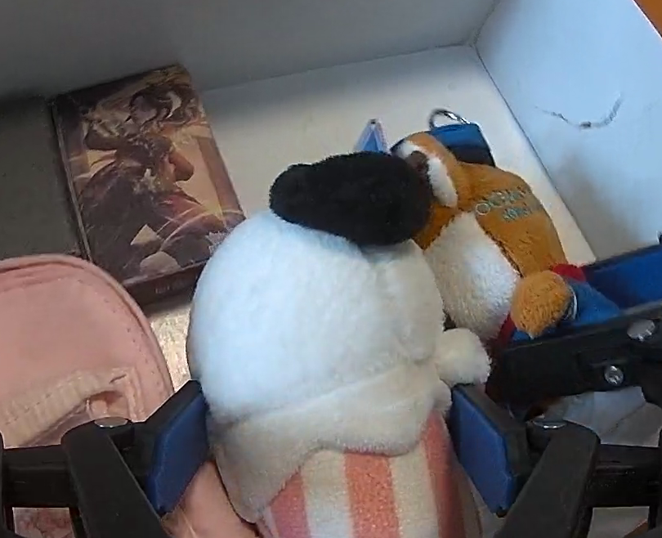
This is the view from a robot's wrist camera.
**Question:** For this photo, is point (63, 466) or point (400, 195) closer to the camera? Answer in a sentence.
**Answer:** Out of point (63, 466) and point (400, 195), closest to the camera is point (63, 466).

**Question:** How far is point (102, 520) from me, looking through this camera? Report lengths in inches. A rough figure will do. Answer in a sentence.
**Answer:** From where the picture was taken, point (102, 520) is about 3 inches away.

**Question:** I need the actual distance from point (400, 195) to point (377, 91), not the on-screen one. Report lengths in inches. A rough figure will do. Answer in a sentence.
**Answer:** Point (377, 91) lies at a distance from point (400, 195) of about 6 inches.

